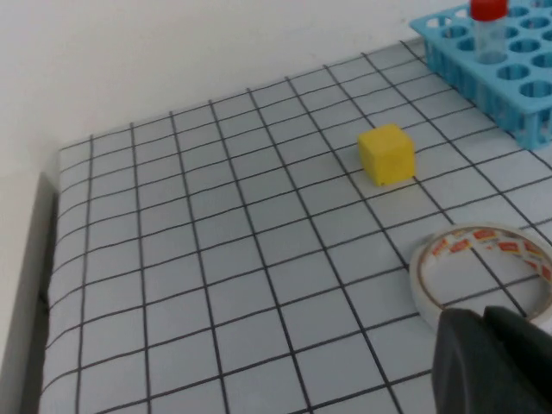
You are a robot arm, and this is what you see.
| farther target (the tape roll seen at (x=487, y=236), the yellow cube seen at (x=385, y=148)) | yellow cube |
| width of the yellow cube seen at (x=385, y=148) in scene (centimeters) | 5 |
